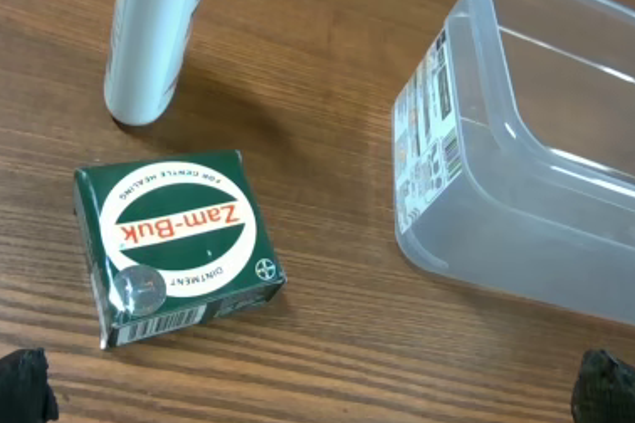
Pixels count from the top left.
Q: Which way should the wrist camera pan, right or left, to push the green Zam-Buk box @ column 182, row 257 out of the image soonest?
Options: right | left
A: right
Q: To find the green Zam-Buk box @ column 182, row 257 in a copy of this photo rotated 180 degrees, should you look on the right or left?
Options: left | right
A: right
